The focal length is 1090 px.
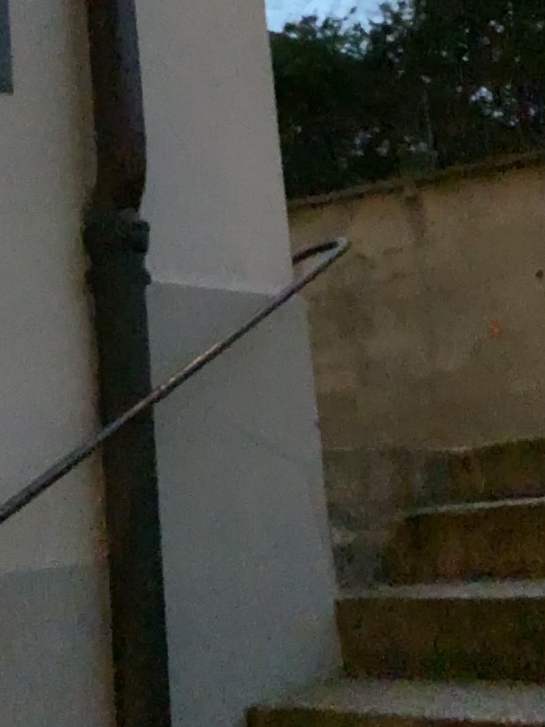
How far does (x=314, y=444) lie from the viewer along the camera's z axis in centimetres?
261

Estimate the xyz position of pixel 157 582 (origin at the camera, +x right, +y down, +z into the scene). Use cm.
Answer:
(-22, 42, 214)

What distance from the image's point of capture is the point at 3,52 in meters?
2.11

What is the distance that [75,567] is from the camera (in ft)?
6.84

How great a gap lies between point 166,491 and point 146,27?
1.03 metres

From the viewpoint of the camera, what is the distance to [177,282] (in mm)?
2345

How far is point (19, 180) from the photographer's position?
2.09 meters

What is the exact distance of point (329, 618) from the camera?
2.52 m

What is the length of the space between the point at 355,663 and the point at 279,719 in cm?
30

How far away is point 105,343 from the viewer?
219 cm

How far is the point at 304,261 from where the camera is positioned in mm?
2740

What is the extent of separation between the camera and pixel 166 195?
7.78 feet

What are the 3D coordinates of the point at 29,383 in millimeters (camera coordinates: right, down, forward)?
(-454, 37, 2053)

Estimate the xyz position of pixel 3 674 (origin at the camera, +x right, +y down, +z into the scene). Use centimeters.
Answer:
(-46, 53, 193)
